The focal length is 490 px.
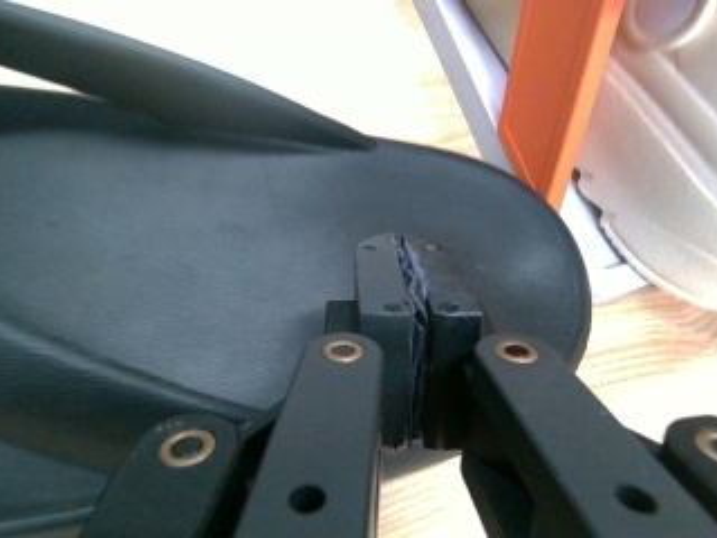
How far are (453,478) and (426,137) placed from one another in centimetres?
11.6

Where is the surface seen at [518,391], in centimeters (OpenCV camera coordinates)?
(2.1, 1.6, 6.5)

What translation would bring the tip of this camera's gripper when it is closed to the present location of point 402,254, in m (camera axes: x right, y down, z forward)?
(0.001, -0.005, -0.009)

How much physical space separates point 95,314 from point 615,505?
11.5 centimetres

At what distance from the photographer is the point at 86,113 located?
14.3cm

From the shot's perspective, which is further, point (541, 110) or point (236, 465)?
point (541, 110)

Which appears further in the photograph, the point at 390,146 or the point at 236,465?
the point at 390,146

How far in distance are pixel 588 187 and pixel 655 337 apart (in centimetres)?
6.1

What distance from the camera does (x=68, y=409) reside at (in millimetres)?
99

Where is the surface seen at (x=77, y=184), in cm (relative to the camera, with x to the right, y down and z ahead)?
(-8.0, -2.4, 13.6)

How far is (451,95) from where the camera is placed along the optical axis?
7.45 inches

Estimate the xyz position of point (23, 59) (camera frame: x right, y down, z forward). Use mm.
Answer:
(-89, -56, 126)

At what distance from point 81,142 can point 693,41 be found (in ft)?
0.574

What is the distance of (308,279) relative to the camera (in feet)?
0.428

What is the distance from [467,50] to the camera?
0.605ft

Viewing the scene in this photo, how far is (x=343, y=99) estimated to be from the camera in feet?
0.575

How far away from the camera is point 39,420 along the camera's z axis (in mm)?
97

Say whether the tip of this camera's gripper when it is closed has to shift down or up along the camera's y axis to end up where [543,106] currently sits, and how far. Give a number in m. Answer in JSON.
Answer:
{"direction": "up", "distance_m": 0.053}

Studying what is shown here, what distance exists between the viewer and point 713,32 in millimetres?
130

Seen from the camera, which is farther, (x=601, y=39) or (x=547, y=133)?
(x=547, y=133)

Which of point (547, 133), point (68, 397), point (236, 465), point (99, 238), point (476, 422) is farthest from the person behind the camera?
point (547, 133)

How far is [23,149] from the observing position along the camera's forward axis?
137 millimetres

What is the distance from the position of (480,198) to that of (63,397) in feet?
0.396

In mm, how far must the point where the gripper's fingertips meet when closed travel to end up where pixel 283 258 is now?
36

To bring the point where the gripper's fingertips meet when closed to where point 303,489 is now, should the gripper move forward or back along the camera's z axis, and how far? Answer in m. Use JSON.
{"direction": "back", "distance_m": 0.060}

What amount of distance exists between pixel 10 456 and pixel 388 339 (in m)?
0.082

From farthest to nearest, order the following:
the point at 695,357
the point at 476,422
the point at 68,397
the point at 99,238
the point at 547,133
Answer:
the point at 695,357 → the point at 547,133 → the point at 99,238 → the point at 68,397 → the point at 476,422
